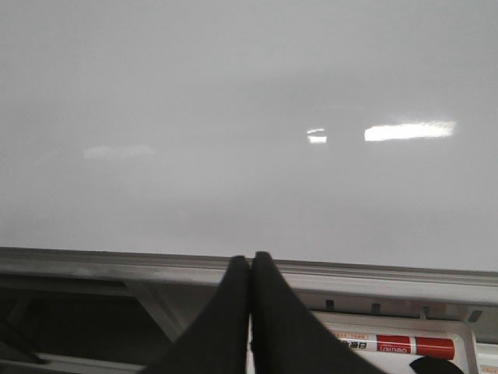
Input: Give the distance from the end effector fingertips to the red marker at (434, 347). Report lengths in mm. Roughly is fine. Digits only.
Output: 292
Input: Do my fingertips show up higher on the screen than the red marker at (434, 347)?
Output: yes
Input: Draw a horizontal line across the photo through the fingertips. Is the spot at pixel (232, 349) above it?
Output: no
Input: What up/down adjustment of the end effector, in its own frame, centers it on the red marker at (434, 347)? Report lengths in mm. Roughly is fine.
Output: down by 184
